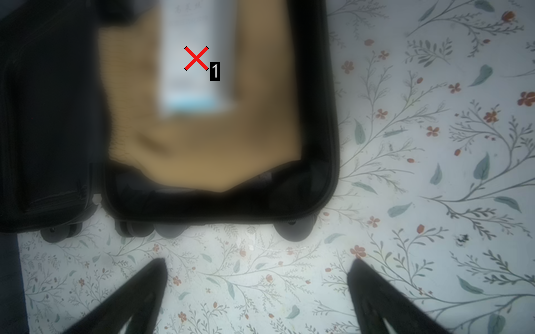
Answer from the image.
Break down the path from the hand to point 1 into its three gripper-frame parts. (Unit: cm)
left by 6; up by 9; forward by 17
